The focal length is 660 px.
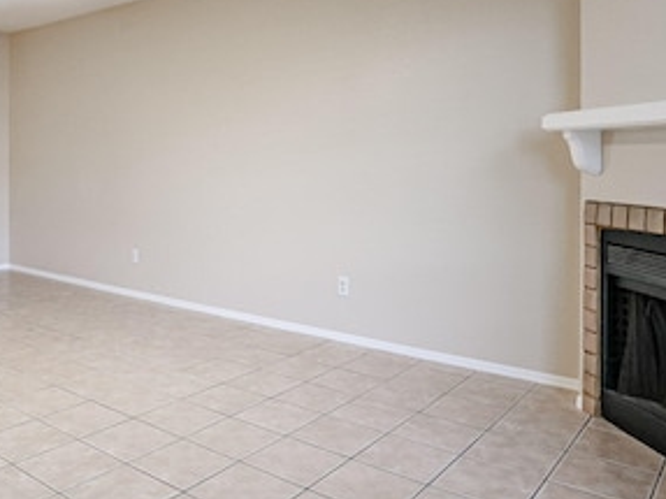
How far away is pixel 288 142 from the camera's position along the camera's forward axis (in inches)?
177

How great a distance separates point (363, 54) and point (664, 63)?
176 centimetres

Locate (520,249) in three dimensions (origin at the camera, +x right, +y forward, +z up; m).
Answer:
(0.95, 3.81, 0.03)

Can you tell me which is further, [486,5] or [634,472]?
[486,5]

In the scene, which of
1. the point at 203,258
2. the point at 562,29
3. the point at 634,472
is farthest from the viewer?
the point at 203,258

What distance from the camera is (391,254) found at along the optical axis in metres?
4.20

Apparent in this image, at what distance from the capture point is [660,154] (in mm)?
2941

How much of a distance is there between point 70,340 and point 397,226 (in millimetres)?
2216

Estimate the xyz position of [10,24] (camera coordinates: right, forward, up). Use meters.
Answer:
(-3.13, 5.81, 2.18)

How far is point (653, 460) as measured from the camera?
304 cm

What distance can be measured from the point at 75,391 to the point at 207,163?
84.4 inches

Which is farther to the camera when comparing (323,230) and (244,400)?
(323,230)

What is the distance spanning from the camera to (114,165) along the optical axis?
18.2 ft

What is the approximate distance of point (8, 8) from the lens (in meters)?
5.15

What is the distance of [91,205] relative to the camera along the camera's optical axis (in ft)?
18.8

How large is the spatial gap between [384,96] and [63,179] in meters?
3.41

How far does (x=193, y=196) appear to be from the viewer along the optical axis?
5.05 m

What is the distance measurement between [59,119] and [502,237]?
4197 millimetres

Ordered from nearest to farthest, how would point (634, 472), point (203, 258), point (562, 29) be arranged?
point (634, 472) < point (562, 29) < point (203, 258)

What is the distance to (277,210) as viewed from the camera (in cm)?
464

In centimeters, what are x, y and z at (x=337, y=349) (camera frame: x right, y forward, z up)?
(-1, 433, -60)

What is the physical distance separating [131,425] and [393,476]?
114 cm
